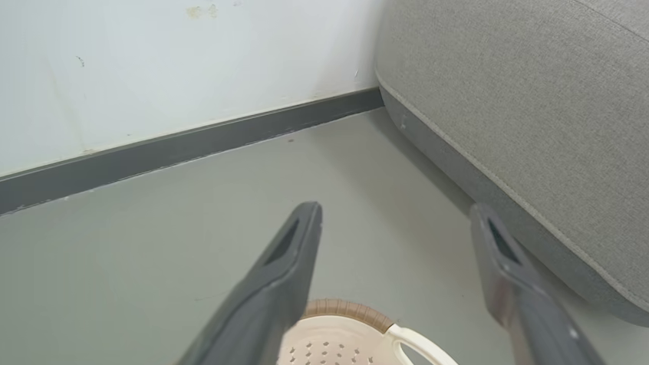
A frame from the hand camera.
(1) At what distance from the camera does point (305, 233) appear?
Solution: approximately 9.7cm
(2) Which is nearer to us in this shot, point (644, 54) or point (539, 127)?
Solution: point (644, 54)
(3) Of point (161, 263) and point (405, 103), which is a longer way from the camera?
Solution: point (405, 103)
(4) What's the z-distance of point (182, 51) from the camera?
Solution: approximately 45.3cm
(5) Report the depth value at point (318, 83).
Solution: approximately 58.8cm
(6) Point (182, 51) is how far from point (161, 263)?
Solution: approximately 23.9cm
